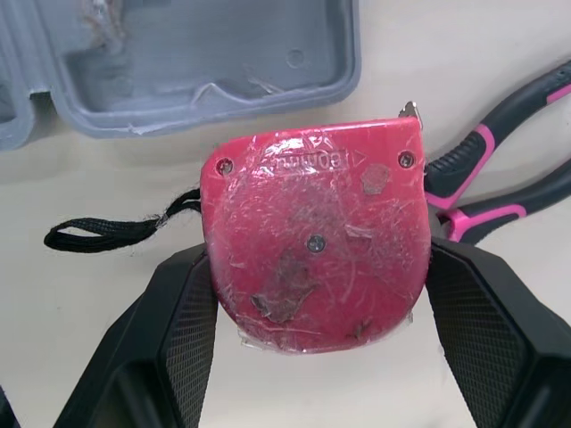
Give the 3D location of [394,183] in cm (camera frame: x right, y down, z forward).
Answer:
(2.7, -0.8, 8.8)

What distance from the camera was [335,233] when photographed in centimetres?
8.8

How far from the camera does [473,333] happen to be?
2.88 inches

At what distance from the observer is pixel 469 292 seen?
7.5 cm

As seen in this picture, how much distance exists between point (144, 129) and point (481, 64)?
159 mm

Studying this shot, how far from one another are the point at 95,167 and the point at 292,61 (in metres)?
0.101

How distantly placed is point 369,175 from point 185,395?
0.064 m

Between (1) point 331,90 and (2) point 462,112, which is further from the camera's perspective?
(2) point 462,112

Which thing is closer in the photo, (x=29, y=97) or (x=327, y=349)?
(x=327, y=349)

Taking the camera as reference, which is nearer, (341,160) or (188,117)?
(341,160)

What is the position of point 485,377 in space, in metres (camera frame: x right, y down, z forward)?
(0.040, 0.032, 0.069)

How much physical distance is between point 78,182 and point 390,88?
0.497 feet

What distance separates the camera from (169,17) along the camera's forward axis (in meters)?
0.142

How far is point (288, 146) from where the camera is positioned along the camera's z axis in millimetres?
88

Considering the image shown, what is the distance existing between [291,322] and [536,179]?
0.170 m

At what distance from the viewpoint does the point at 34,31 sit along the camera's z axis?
5.03 inches

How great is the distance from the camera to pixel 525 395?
0.199ft

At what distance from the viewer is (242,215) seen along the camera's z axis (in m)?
0.087

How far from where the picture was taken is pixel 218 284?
0.089m

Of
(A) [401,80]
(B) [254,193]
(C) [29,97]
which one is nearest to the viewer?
(B) [254,193]

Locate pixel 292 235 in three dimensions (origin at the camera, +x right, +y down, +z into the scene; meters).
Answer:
(0.001, 0.005, 0.088)

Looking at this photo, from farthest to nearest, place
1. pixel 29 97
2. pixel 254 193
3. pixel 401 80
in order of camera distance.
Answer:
pixel 401 80
pixel 29 97
pixel 254 193
